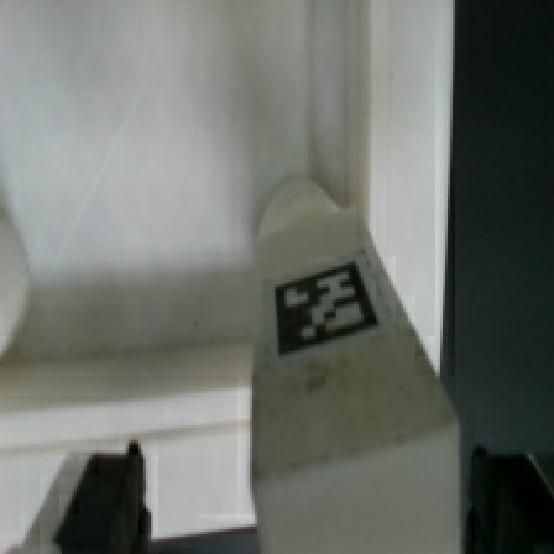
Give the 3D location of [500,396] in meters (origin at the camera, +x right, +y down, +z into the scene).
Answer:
(0.098, 0.031, 0.175)

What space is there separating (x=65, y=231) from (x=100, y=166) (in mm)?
18

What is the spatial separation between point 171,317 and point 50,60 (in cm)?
6.3

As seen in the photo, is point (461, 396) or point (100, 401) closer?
point (100, 401)

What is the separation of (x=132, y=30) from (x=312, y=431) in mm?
107

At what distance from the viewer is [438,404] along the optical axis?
2.47 inches

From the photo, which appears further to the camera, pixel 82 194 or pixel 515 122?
pixel 515 122

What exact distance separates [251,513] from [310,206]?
0.205 ft

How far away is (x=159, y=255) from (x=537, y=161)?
0.15 m

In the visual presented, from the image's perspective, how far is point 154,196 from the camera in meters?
0.14

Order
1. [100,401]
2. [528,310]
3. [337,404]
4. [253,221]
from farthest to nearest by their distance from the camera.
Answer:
[528,310] → [253,221] → [100,401] → [337,404]

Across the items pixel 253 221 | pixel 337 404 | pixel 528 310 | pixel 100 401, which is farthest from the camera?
pixel 528 310

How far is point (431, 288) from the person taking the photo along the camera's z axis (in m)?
0.13

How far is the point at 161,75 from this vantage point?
0.14m

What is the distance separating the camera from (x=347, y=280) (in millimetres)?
91

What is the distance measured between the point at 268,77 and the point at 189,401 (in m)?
0.07

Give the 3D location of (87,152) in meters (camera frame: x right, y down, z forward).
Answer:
(-0.067, -0.023, 0.136)

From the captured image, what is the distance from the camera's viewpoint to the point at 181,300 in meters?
0.15

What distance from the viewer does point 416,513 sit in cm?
6.1

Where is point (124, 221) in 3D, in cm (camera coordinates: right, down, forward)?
(-5.6, -1.0, 14.1)

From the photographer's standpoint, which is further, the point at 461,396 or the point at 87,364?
the point at 461,396

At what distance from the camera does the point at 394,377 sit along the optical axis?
6.8cm

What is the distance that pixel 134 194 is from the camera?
0.14 metres
